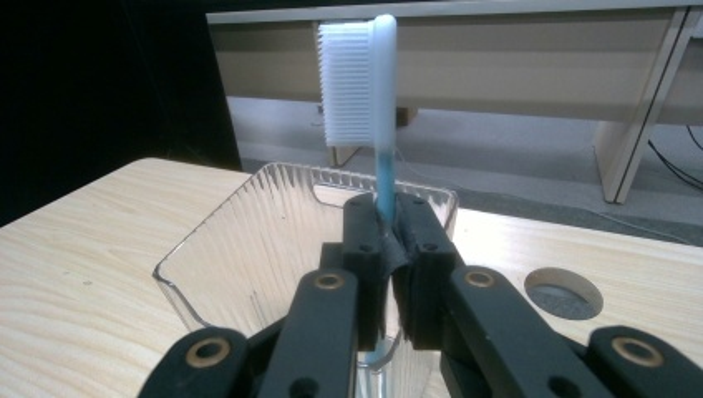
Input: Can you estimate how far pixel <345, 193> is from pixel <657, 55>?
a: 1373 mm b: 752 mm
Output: a: 1373 mm
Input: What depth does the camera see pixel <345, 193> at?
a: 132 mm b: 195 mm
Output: b: 195 mm
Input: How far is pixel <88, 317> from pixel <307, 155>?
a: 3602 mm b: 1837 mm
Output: b: 1837 mm
